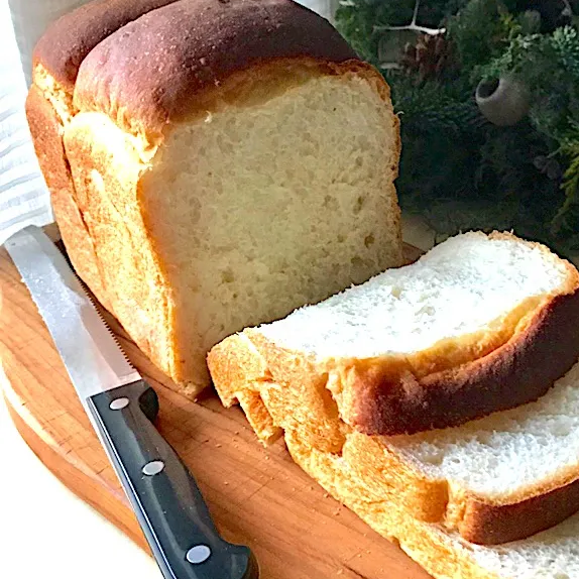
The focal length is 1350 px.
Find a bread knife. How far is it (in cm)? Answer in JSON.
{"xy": [138, 444], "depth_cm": 55.5}
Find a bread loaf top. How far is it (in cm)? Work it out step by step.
Position in the image: (199, 56)
Edges: (76, 91), (326, 20)
Apparent span = sqrt((326 - 76)**2 + (91 - 20)**2) = 260 px
Actual span ~ 11.1 cm
Distance from the camera = focal length * actual span / apparent span = 1350 * 11.1 / 260 = 57.6 cm
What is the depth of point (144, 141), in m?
0.565
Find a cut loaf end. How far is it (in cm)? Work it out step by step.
Position in the image: (212, 163)
Edges: (73, 12), (333, 291)
Apparent span = sqrt((333 - 73)**2 + (291 - 12)**2) = 381 px
Actual span ~ 17.1 cm
Distance from the camera = focal length * actual span / apparent span = 1350 * 17.1 / 381 = 60.6 cm
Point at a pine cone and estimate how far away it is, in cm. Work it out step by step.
Position in the image: (426, 56)
Edges: (406, 72), (447, 40)
Apparent span = sqrt((447 - 406)**2 + (72 - 40)**2) = 52 px
Actual span ~ 2.9 cm
Distance from the camera = focal length * actual span / apparent span = 1350 * 2.9 / 52 = 75.3 cm
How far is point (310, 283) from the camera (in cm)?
63.9
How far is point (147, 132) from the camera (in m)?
0.563
